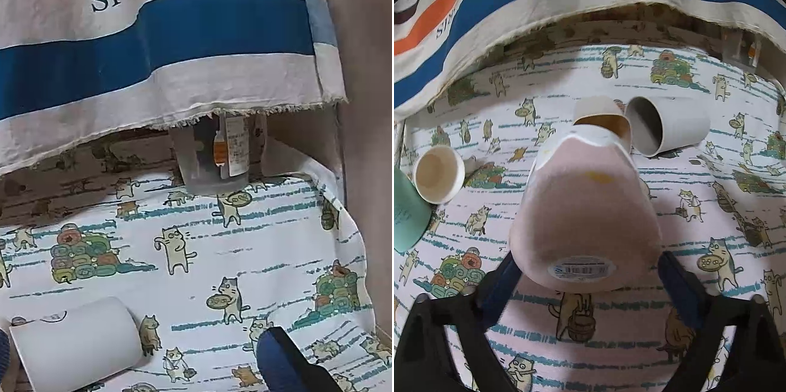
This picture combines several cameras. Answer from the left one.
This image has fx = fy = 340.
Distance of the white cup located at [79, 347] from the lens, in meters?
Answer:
I'd say 0.260 m.
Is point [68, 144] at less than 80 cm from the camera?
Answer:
yes
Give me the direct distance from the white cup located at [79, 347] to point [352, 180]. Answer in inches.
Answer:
Estimated: 13.0 in.
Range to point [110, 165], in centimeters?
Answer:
About 48.6 cm from the camera.
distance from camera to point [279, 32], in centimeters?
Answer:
That's 29.0 cm.
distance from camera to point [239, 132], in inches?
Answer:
Around 13.6 in.
